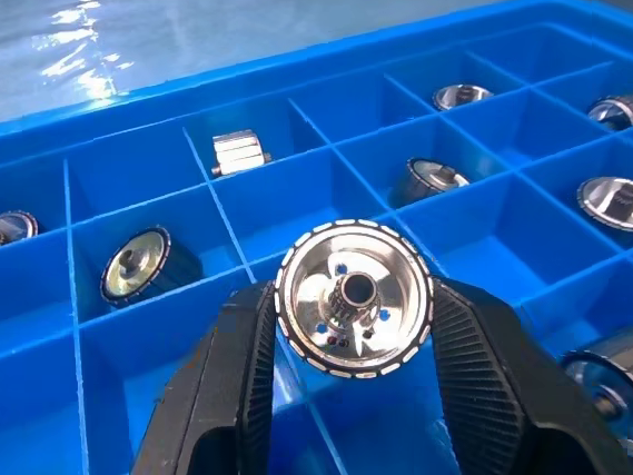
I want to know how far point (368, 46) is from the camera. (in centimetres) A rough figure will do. roughly 23 cm
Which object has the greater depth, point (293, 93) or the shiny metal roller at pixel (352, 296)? point (293, 93)
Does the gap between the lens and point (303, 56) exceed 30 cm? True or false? false
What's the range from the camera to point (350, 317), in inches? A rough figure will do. roughly 4 in
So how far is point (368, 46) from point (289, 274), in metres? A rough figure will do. roughly 0.17 m
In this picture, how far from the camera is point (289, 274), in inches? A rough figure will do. roughly 4 in
